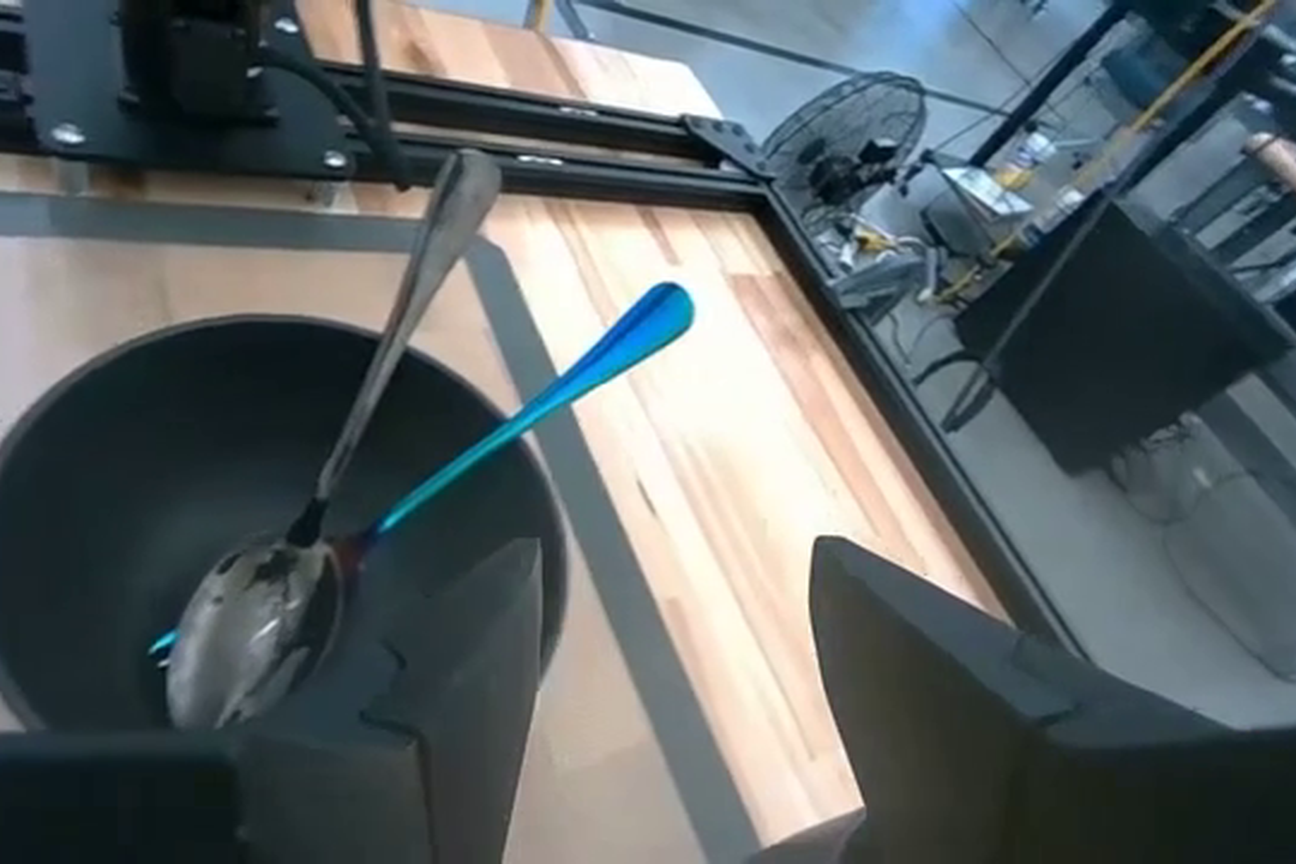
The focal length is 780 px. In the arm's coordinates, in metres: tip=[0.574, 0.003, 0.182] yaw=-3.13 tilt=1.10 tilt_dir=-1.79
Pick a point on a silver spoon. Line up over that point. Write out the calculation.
Silver spoon: pixel (368, 411)
Where the gripper would land: (398, 848)
Error right in the image ≈ -0.044 m
Error up in the image ≈ 0.107 m
Image right, in the arm's axes = (cos(yaw), sin(yaw)) = (cos(-3.13), sin(-3.13)) = (-1.000, -0.012)
Image up, in the arm's axes = (-sin(yaw), cos(yaw)) = (0.012, -1.000)
Move = error right × image right + error up × image up = -0.044 × (-1.000, -0.012) + 0.107 × (0.012, -1.000) = (0.045, -0.106) m
New position = tip + move = (0.574, 0.003) + (0.045, -0.106) = (0.619, -0.103) m
Distance to move = √(0.045² + (-0.106)²) = 0.115 m
Lined up before the move (within 0.02 m)? 0.115 ≥ 0.02, so no
